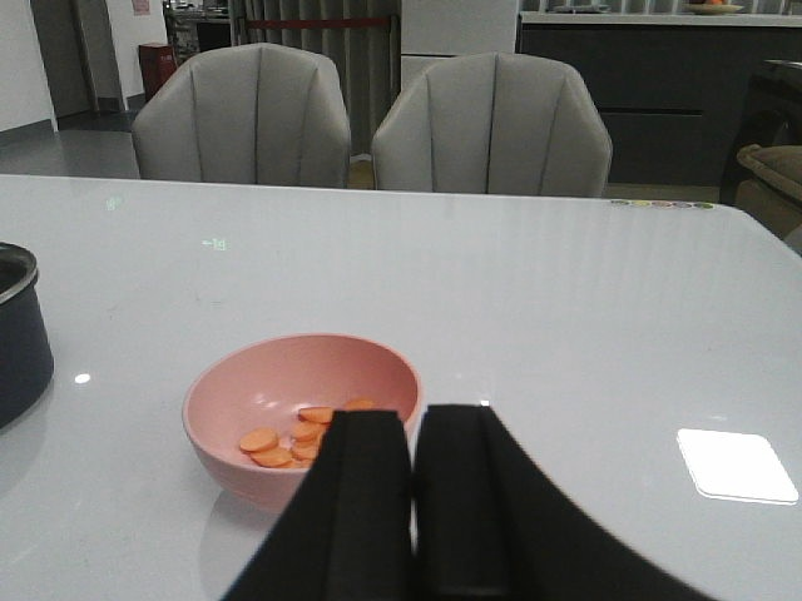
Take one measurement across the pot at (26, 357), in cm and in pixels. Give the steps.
Physical span ≈ 11.1 cm
Edge pixels: (26, 251), (26, 408)
Span in pixels = 408 − 251 = 157 px
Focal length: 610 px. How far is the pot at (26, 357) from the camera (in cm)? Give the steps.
Distance = focal length × physical span ÷ span in pixels = 610 × 11.1 ÷ 157 = 43.1 cm
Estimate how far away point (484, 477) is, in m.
0.094
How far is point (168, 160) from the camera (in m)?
1.256
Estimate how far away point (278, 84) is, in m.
1.280
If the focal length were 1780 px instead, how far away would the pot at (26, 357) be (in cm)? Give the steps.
Distance = focal length × physical span ÷ span in pixels = 1780 × 11.1 ÷ 157 = 125.8 cm
